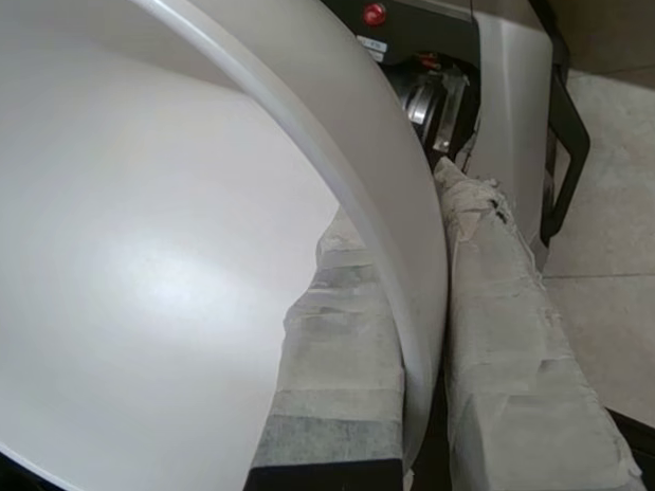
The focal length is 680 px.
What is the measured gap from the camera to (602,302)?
1.081m

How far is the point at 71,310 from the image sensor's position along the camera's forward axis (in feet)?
0.626

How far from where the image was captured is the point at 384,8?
2.633 ft

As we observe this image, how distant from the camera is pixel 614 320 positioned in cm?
108.4

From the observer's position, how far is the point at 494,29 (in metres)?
0.754

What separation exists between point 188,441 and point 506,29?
68.1 centimetres

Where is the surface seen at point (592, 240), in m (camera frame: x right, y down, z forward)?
(0.419, -0.008, 1.051)

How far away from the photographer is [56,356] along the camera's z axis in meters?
0.189

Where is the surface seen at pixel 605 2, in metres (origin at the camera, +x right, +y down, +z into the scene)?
(0.383, -0.334, 0.903)

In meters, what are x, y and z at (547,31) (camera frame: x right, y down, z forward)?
(0.252, -0.245, 0.757)

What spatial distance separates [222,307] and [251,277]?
0.012 meters

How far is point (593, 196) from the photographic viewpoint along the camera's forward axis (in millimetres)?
1021

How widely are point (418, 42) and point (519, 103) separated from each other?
144 mm

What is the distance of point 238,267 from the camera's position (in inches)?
7.58

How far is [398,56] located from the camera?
0.850 m
